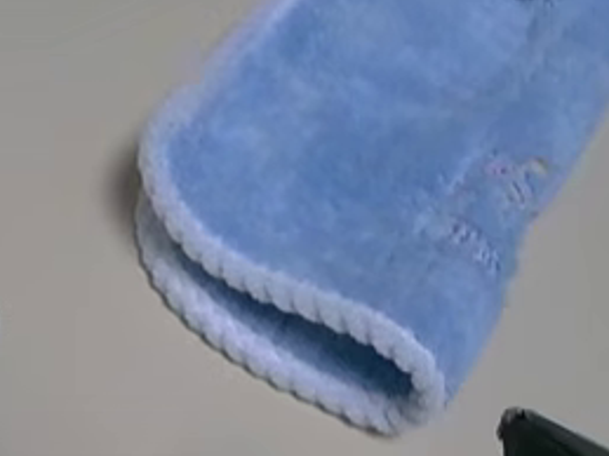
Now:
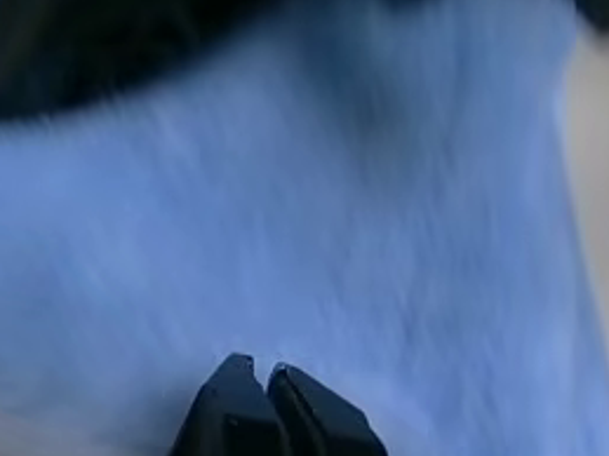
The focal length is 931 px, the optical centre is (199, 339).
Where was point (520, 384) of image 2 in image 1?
out of view
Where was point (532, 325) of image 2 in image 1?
out of view
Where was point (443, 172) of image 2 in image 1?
out of view
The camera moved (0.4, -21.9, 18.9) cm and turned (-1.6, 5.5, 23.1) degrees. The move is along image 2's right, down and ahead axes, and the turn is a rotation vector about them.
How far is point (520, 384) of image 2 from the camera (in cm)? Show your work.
In image 1: out of view, so can't triangulate
Estimated depth ~ 14.5 cm
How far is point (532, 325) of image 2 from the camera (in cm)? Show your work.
In image 1: out of view, so can't triangulate
Estimated depth ~ 15.0 cm
